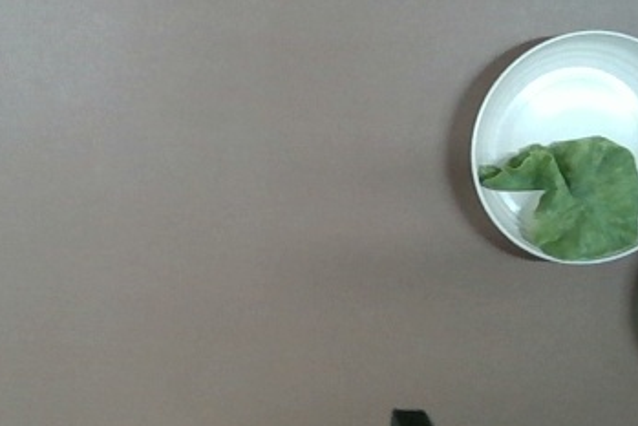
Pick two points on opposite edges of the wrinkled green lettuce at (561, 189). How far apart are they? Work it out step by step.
True size ≈ 9.9 cm
Opposite edges: (555, 143), (571, 257)
Size in the image = sqrt((571 - 555)^2 + (257 - 143)^2) = 115 px
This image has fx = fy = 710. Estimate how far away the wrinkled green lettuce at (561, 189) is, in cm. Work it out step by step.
Depth = focal length * true size / size in the image = 710 * 9.9 / 115 = 61.1 cm
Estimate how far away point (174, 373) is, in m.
0.640
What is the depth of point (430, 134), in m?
0.617
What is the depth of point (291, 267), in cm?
63.0
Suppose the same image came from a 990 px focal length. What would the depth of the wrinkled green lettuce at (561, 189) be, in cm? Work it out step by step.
Depth = focal length * true size / size in the image = 990 * 9.9 / 115 = 85.2 cm
